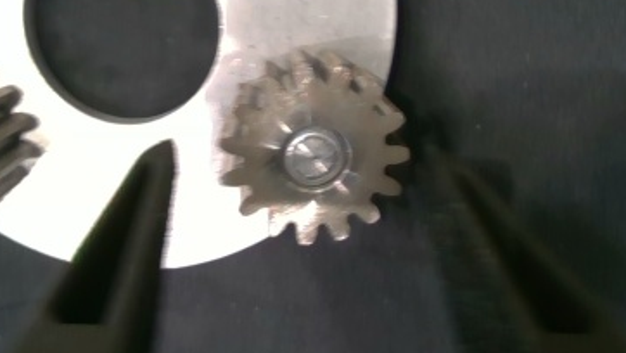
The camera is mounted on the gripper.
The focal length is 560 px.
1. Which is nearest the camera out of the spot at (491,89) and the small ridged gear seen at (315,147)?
The small ridged gear seen at (315,147) is the nearer one.
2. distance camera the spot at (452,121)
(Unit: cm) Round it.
It's 17cm away.
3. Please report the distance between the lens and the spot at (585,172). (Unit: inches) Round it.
7in or so.
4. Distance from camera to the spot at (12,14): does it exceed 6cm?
Yes
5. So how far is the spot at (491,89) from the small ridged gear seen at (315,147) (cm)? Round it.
6cm
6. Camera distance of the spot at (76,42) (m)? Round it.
That's 0.15m.
